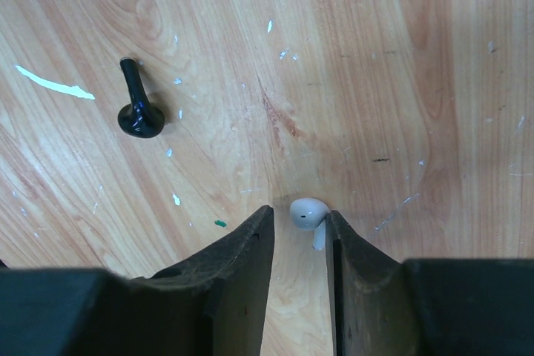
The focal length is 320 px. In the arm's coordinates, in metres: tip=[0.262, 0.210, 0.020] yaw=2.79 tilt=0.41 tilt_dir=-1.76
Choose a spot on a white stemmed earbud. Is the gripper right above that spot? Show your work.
White stemmed earbud: at (308, 209)
Going straight down, the gripper lands at: (299, 210)
Error right in the picture ~ 0.005 m
Error up in the picture ~ 0.001 m
Picture right, in the arm's axes = (cos(yaw), sin(yaw)) = (cos(2.79), sin(2.79)) = (-0.939, 0.344)
Picture up, in the arm's axes = (-sin(yaw), cos(yaw)) = (-0.344, -0.939)
Move = error right * picture right + error up * picture up = 0.005 * (-0.939, 0.344) + 0.001 * (-0.344, -0.939) = (-0.005, 0.001) m
Goal = tip + move = (0.262, 0.210) + (-0.005, 0.001) = (0.257, 0.211) m
Length of the move = sqrt((-0.005)**2 + 0.001**2) = 0.005 m
Lined up (within 0.02 m)? 0.005 < 0.02, so yes
